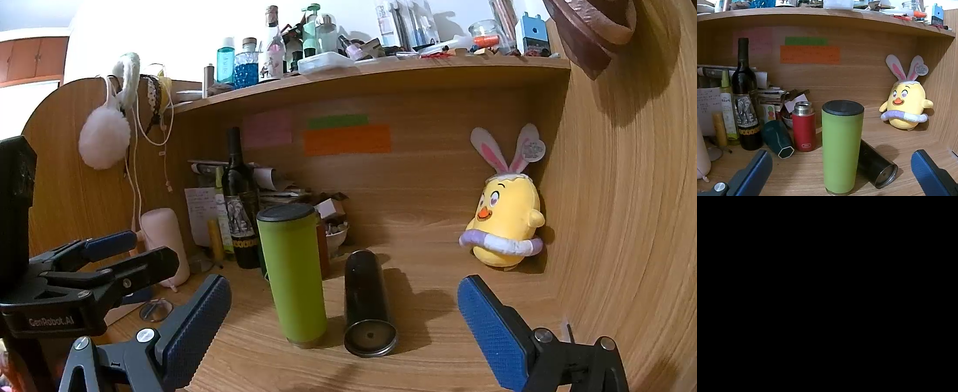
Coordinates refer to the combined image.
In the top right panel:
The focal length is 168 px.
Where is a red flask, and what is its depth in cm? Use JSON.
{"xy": [803, 126], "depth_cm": 40.3}
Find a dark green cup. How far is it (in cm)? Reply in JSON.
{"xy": [777, 141], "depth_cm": 38.0}
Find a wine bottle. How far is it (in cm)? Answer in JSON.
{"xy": [745, 99], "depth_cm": 35.5}
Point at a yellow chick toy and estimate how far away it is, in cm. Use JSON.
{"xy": [906, 104], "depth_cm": 53.5}
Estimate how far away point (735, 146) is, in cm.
40.2
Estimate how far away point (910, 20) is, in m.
0.362
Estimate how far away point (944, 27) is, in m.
0.397
